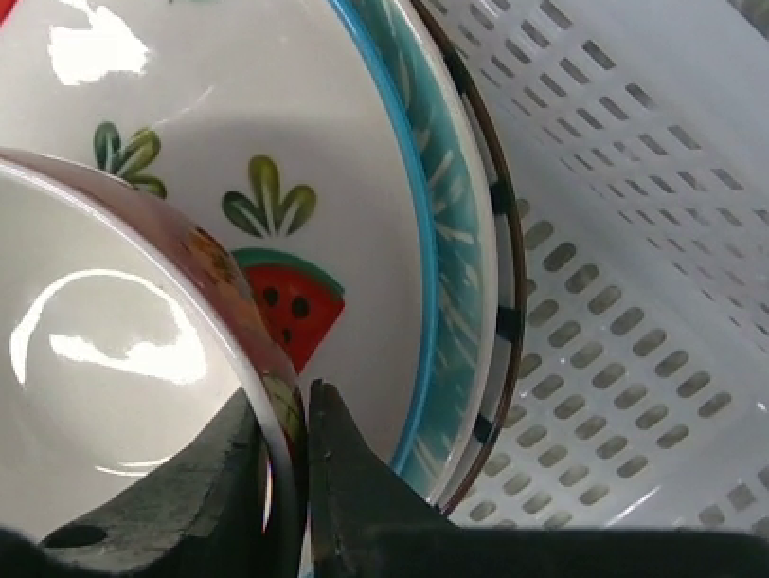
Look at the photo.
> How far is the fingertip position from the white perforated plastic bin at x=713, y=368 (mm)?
144
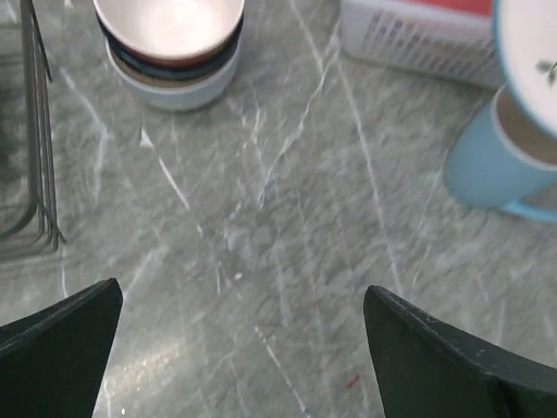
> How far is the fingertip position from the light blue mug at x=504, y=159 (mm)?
269
